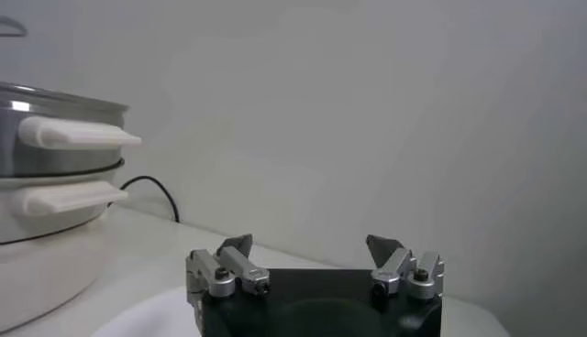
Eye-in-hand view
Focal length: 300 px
From the camera, how far is the surface at (341, 146)? Measure in centimeters. Return JSON.
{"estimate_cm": 53.2}

depth of the surface at (259, 164)
Measure in centimeters. Return JSON.
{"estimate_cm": 57.5}

For the log: distance between the surface at (52, 105) and the surface at (119, 93)? Measure in centimeters. Return JSON.
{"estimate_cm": 44.5}

Tell me the distance between the camera and the surface at (480, 115). Measure in centimeters. Return JSON.
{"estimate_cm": 46.9}

Distance between the surface at (108, 151) and the surface at (526, 284) please
Measure in centimeters. Return JSON.
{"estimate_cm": 62.0}

Is the surface at (52, 105) more in the foreground than the surface at (108, 151)? Return JSON.
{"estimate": true}

Please report the distance between the lens and the surface at (119, 93). Measure in centimeters. Return JSON.
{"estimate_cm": 64.4}

